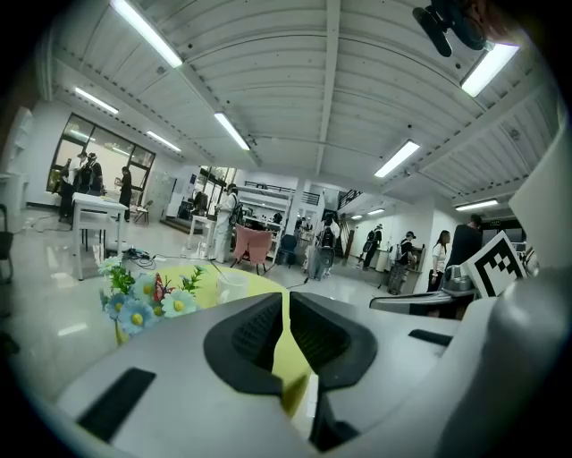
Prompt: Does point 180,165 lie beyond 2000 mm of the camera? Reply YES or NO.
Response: YES

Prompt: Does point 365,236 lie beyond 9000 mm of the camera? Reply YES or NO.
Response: NO

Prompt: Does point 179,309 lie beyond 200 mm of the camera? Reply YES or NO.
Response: YES

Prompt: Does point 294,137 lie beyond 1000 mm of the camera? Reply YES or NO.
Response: YES

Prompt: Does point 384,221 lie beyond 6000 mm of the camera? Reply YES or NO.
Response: NO

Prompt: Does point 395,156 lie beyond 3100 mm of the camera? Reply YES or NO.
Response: NO

